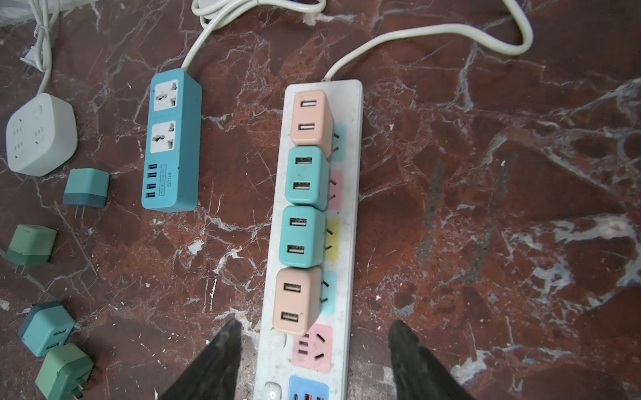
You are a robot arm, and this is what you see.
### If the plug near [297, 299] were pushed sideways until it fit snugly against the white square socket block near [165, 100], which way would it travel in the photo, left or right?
Left

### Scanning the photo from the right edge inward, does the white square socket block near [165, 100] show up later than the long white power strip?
Yes

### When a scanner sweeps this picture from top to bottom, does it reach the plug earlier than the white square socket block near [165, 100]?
No

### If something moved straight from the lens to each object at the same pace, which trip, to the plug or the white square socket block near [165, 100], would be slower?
The white square socket block

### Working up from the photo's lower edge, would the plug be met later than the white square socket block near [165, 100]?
No

